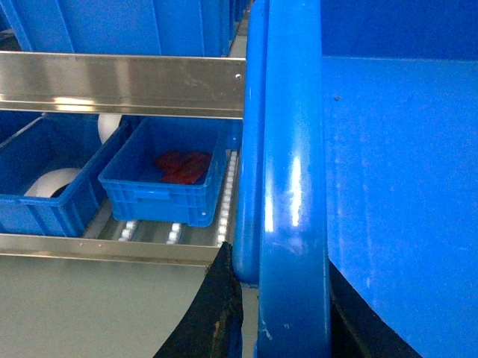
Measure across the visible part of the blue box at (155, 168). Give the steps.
Real size ≈ 32.3 cm
Edge pixels: (108, 164), (222, 174)
Apparent size = √((222 - 108)² + (174 - 164)²) = 114 px
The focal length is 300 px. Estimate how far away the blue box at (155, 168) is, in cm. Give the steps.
Distance from the camera = focal length × real size / apparent size = 300 × 32.3 / 114 = 85.0 cm
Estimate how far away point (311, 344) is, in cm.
6.2
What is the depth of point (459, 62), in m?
0.275
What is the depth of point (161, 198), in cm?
83.6
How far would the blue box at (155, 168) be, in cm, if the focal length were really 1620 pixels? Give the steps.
Distance from the camera = focal length × real size / apparent size = 1620 × 32.3 / 114 = 459.0 cm
